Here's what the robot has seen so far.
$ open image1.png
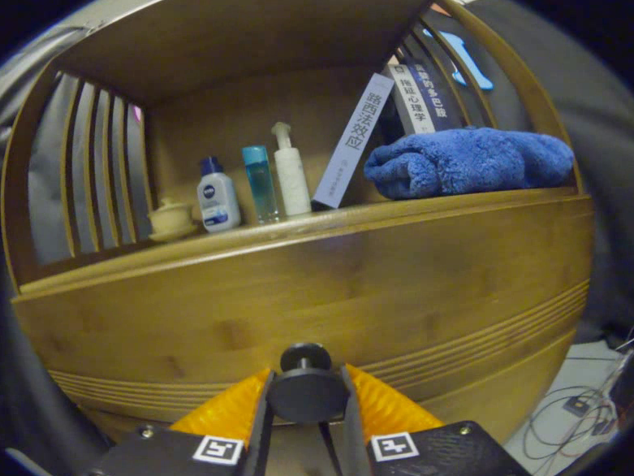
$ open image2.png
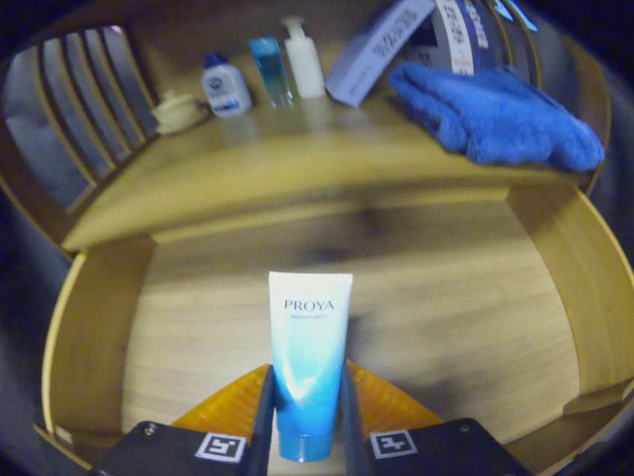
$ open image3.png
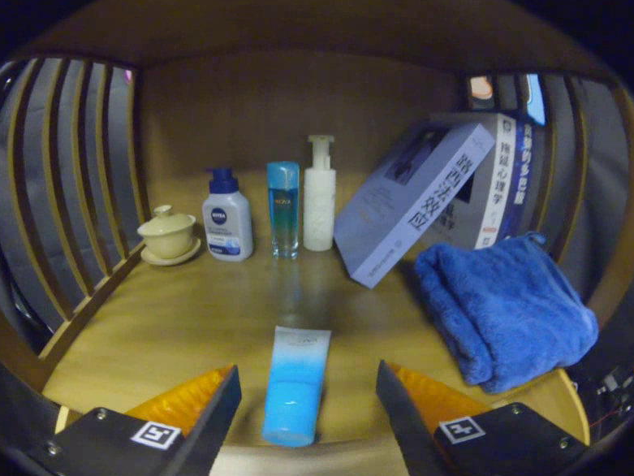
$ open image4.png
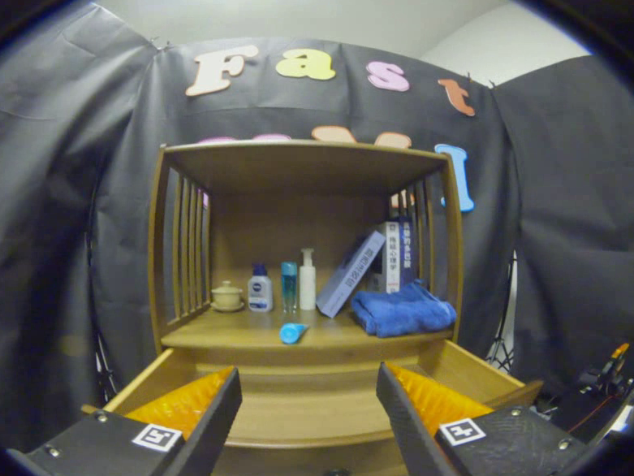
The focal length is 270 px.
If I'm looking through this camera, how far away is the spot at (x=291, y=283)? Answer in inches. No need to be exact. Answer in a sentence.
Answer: The depth is 25 inches.
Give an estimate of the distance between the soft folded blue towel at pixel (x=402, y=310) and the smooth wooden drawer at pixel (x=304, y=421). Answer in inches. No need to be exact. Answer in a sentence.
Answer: It's about 10 inches.
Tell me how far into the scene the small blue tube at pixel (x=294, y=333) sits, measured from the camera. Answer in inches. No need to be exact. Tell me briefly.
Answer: Estimated at 15 inches.
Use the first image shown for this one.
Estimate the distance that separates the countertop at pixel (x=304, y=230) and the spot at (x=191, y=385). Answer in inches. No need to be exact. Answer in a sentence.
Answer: They're about 5 inches apart.
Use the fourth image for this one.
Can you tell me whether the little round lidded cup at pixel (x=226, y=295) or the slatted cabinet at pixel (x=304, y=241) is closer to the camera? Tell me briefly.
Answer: Closer: the little round lidded cup
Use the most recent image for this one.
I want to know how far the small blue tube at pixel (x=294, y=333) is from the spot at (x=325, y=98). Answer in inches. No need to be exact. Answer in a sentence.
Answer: I get 33 inches.
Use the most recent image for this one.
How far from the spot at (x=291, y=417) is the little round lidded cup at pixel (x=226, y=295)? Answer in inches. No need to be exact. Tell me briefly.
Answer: About 15 inches.
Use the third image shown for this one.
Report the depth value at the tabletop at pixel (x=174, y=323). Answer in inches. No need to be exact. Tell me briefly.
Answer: Roughly 8 inches.
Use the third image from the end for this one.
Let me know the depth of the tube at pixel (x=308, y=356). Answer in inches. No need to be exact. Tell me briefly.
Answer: Close to 5 inches.
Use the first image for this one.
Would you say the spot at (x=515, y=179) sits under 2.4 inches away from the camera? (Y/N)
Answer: N
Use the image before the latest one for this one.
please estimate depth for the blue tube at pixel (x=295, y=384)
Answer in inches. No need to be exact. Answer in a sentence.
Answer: The camera is 5 inches from the blue tube at pixel (x=295, y=384).
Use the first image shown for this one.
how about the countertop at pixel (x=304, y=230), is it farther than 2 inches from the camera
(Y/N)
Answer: Y
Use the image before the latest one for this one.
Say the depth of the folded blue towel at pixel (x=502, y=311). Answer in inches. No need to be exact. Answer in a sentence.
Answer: I'd estimate 6 inches.
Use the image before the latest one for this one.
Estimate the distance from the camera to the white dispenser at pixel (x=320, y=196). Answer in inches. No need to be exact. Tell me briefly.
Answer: Looks like 13 inches.
